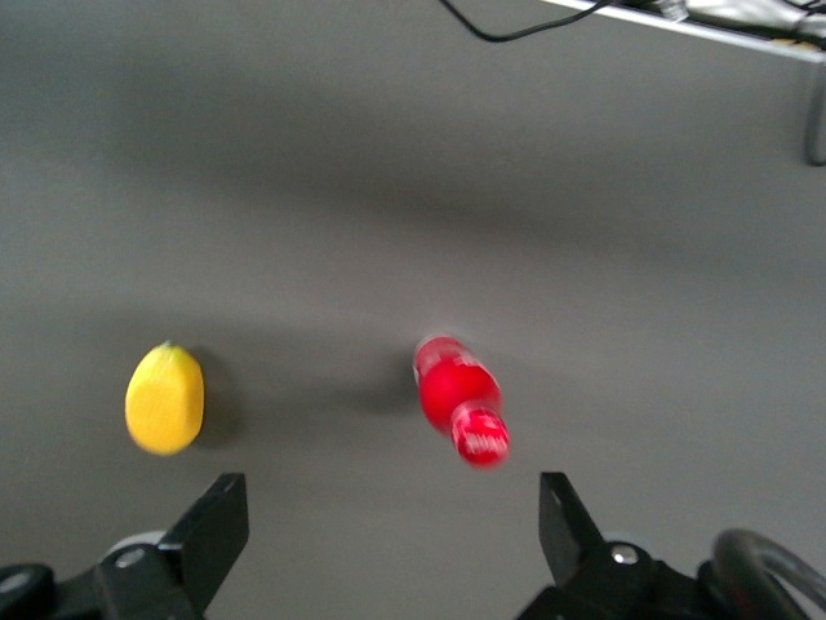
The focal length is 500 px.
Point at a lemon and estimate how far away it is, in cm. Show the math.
Location: (164, 393)
Edge pixels: (164, 344), (164, 455)
Size in pixels = 455 − 344 = 111 px
Real size ≈ 8.4 cm
Depth = focal length × real size ÷ size in pixels = 500 × 8.4 ÷ 111 = 37.8 cm
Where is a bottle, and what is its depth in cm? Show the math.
Location: (460, 394)
Edge pixels: (434, 427), (492, 374)
Size in pixels = √((492 − 434)² + (427 − 374)²) = 79 px
Real size ≈ 4.9 cm
Depth = focal length × real size ÷ size in pixels = 500 × 4.9 ÷ 79 = 31.0 cm
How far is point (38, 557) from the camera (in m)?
0.41
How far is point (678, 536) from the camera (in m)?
0.47
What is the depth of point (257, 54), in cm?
39.1
